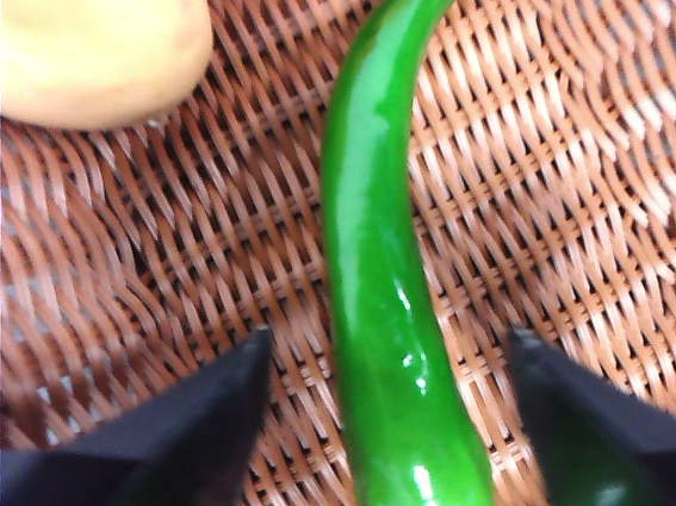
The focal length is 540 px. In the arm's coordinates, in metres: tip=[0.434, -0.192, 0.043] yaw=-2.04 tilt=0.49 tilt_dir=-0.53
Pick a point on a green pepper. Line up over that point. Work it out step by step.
Green pepper: at (383, 294)
Where the gripper would land: (390, 344)
Error right in the image ~ -0.001 m
Error up in the image ~ 0.012 m
Image right, in the arm's axes = (cos(yaw), sin(yaw)) = (cos(-2.04), sin(-2.04)) = (-0.452, -0.892)
Image up, in the arm's axes = (-sin(yaw), cos(yaw)) = (0.892, -0.452)
Move = error right * image right + error up * image up = -0.001 * (-0.452, -0.892) + 0.012 * (0.892, -0.452) = (0.011, -0.005) m
Goal = tip + move = (0.434, -0.192) + (0.011, -0.005) = (0.445, -0.197) m
Length of the move = sqrt(0.011**2 + (-0.005)**2) = 0.012 m
Lined up already (within 0.02 m)? 0.012 < 0.02, so yes
